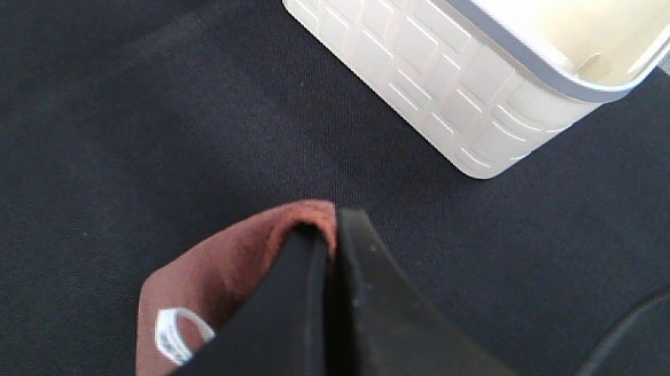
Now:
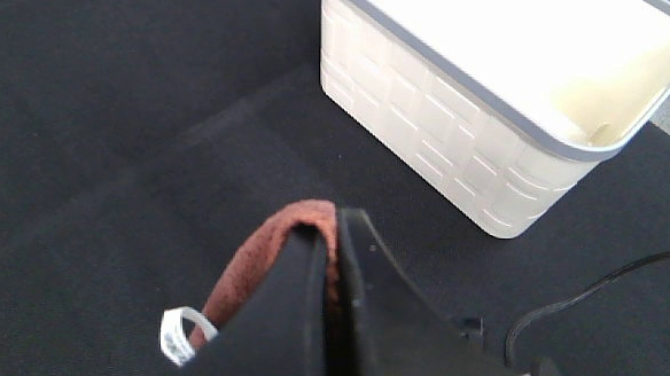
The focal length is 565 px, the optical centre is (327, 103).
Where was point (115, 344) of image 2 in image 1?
[34, 298]
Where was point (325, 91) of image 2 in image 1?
[286, 7]
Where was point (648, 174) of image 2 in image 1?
[635, 111]
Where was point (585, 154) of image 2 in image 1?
[591, 93]
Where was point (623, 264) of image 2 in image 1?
[604, 207]
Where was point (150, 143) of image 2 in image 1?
[77, 63]
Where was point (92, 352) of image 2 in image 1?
[6, 307]
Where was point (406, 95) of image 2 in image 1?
[383, 16]
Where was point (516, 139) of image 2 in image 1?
[512, 73]
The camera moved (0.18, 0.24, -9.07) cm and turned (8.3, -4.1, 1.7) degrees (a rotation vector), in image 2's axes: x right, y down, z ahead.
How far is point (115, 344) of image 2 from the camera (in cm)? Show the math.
In image 1: (34, 298)
Lens distortion: small
Corrected for the turn = (34, 298) rotated by (-8.3, 4.1, -1.7) degrees = (74, 395)
Shift in y = 395 - 344 = 51 px
Pixels from centre = 395 - 103 = 292 px
Depth = (focal length * move down - pixels from centre * move ahead) / shift = (565 * 0.24 - 292 * (-9.07)) / 51 = (135.6 - (-2648.44)) / 51 = 2784.04 / 51 = 54.6 cm
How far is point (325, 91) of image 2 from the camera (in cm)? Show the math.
In image 1: (286, 7)
Lens distortion: small
Corrected for the turn = (286, 7) rotated by (-8.3, 4.1, -1.7) degrees = (325, 91)
Shift in x = 325 - 325 = 0 px, too small to triangulate
Depth ~ 74.8 cm
